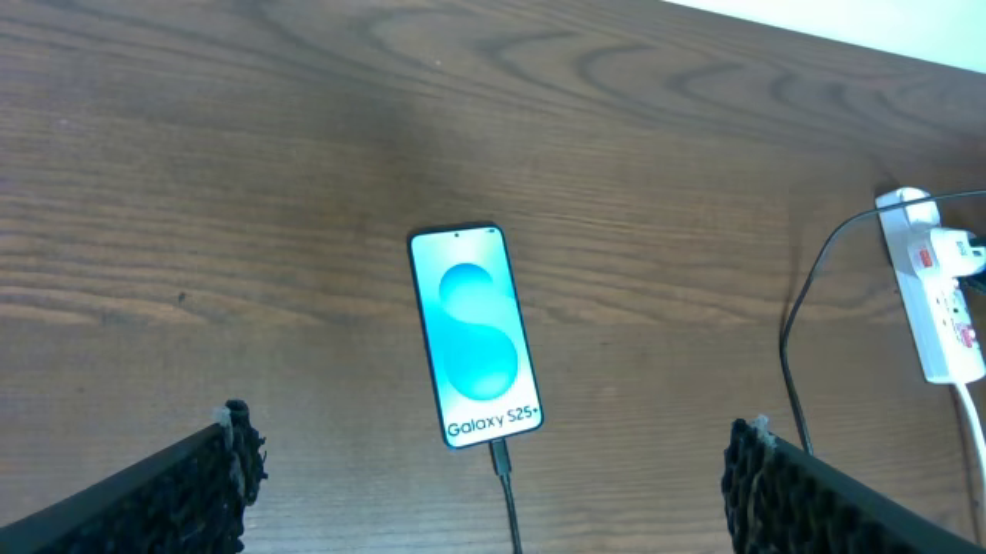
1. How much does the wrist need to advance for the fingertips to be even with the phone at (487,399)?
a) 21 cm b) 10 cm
a)
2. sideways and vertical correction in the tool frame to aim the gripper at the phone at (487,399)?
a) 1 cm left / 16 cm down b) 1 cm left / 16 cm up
a)
